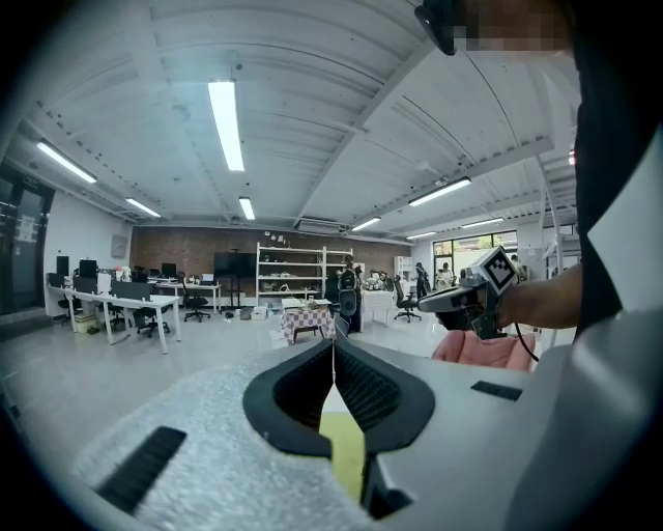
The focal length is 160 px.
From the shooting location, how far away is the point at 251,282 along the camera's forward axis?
14.969 feet

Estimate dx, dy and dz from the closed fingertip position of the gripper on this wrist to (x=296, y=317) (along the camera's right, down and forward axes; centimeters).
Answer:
(-50.7, 75.0, 205.4)

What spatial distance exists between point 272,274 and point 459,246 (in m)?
6.28

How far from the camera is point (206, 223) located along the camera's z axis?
3999 millimetres

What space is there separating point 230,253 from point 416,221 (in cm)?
585.5

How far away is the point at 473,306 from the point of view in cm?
21.7

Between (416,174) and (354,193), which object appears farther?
(354,193)

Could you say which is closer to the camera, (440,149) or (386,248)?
(440,149)

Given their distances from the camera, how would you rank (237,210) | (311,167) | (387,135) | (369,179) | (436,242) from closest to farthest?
(387,135) → (311,167) → (369,179) → (237,210) → (436,242)

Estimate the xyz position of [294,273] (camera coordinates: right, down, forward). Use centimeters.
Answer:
(-118.8, 34.9, 499.6)

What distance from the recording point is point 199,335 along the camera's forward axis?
7.508 ft

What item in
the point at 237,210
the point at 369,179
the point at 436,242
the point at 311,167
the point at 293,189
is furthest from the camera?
the point at 436,242

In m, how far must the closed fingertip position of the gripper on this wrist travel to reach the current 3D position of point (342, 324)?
1.47

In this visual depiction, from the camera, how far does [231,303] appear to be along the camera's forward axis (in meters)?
4.23

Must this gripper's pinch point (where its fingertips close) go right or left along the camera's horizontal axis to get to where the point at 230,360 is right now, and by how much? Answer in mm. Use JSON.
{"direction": "left", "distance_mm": 1415}

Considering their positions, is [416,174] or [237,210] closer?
[416,174]

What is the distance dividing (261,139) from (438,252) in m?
5.60

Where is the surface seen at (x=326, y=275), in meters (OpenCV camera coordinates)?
(-0.147, 0.429, 5.200)

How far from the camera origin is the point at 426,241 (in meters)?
4.84

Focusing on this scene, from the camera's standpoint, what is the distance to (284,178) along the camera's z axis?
2632 mm

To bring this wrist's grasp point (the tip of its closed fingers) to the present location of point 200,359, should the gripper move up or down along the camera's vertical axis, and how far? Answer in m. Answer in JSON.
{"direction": "down", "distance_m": 1.308}

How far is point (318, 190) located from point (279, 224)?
2.70 m

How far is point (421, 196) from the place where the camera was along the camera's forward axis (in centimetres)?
254.3

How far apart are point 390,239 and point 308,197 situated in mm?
3408

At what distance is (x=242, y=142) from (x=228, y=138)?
27.55 inches

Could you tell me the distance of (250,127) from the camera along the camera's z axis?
1392 mm

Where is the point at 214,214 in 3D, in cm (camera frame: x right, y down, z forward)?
(-344.8, -143.8, 390.2)
